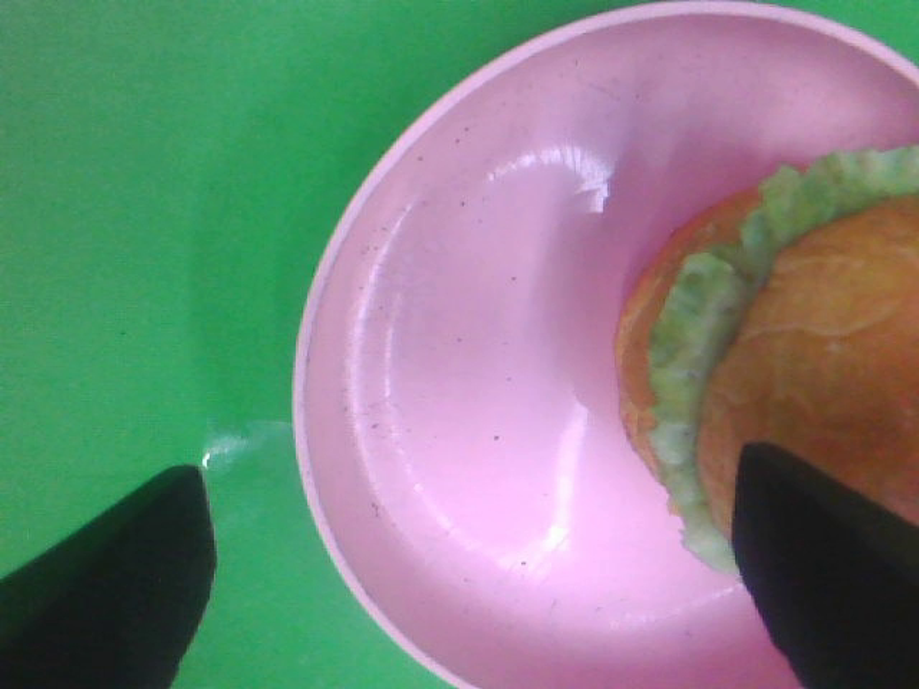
Input: Were the burger located at (770, 322) moved across to the gripper's other side, would it appear right of the gripper in the image?
Output: no
Input: If you stood behind the camera looking the way it points, which hand would be on the side of the burger located at (770, 322): right or left?
Output: right
